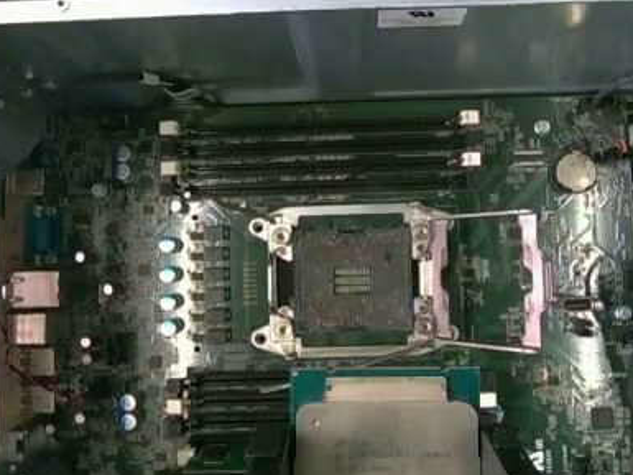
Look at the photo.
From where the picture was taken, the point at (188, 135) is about 33.0 cm away.
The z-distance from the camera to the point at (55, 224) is 33.8 cm.
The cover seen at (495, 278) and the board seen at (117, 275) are 19.1 cm apart.
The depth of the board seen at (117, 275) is 33.6 cm.
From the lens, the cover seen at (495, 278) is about 32.5 cm away.
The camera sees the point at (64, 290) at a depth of 31.9 cm.
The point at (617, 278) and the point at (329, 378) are 21.2 cm apart.
